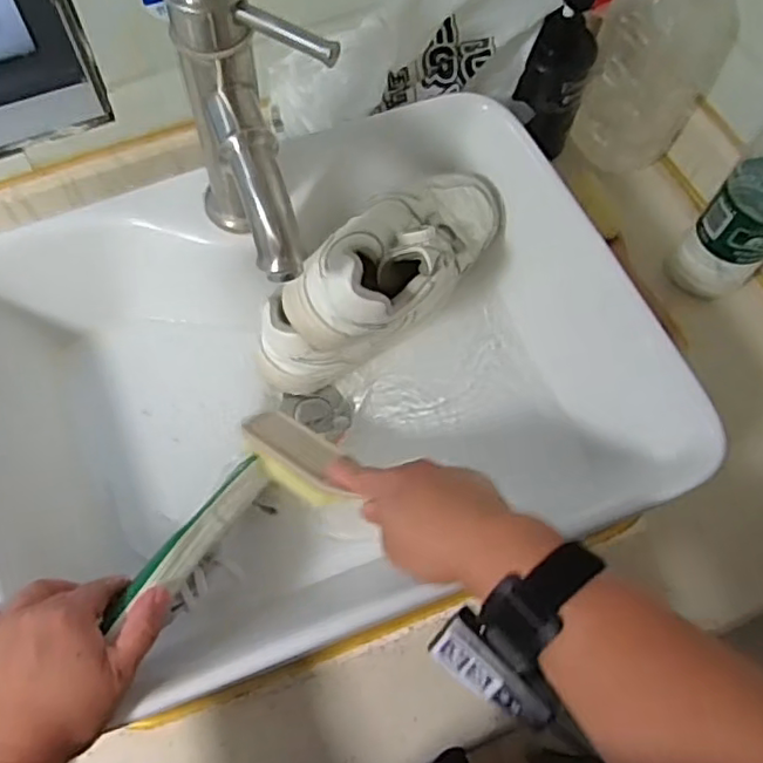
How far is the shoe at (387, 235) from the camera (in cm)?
54.9
